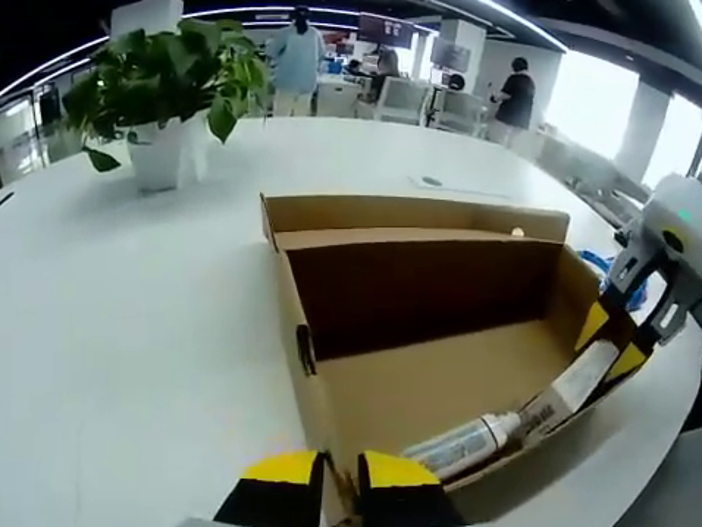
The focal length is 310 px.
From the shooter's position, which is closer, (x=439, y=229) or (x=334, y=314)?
(x=334, y=314)

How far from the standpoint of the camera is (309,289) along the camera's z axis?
21.1 cm

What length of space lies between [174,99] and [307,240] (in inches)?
11.40

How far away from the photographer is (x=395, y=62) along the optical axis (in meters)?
2.417

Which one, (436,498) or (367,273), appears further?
(367,273)

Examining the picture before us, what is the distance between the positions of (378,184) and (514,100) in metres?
3.157

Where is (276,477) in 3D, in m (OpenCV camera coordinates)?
(-0.022, 0.064, 0.075)

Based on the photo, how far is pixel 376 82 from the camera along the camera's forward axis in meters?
2.422

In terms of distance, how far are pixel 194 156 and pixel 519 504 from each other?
60.8cm

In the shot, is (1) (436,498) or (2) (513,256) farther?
(2) (513,256)

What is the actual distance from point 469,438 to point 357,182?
446 mm

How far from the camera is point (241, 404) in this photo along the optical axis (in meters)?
0.193

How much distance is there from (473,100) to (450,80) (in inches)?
12.58

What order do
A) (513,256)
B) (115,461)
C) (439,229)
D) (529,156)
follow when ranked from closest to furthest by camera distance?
(115,461) → (513,256) → (439,229) → (529,156)

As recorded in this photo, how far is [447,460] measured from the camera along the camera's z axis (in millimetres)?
150

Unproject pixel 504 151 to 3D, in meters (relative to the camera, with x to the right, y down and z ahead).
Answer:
(0.602, -0.462, 1.069)

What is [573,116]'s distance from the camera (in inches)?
132.87

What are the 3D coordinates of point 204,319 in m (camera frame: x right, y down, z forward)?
(-0.130, 0.046, 0.250)

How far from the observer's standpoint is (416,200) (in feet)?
1.257

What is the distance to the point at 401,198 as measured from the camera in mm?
376

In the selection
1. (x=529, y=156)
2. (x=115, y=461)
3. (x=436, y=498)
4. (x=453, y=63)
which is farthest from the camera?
(x=529, y=156)

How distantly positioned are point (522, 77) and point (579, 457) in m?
3.578

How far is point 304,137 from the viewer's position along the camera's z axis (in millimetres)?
746
